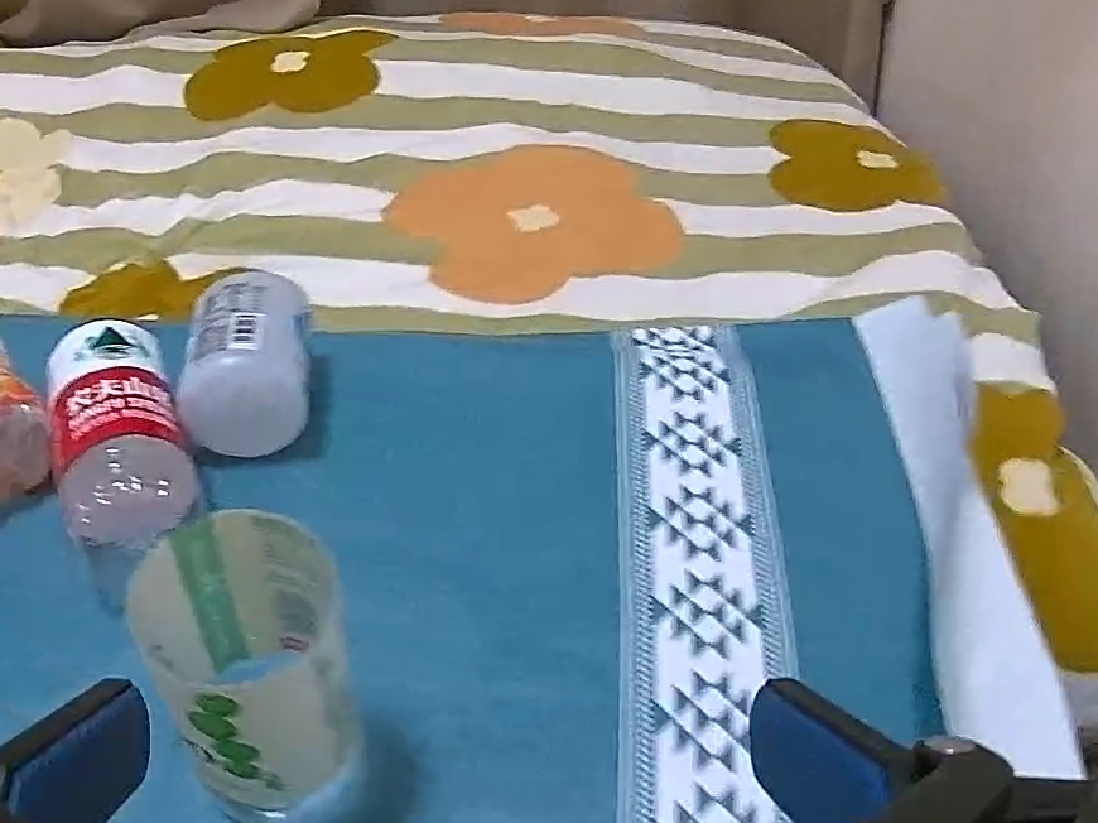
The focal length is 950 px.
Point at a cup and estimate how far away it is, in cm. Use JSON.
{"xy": [235, 603], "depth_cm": 29.0}
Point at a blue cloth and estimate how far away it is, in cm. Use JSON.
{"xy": [452, 472], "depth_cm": 43.3}
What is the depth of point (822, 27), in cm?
130.5
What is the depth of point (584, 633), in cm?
37.3
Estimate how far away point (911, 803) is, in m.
0.075
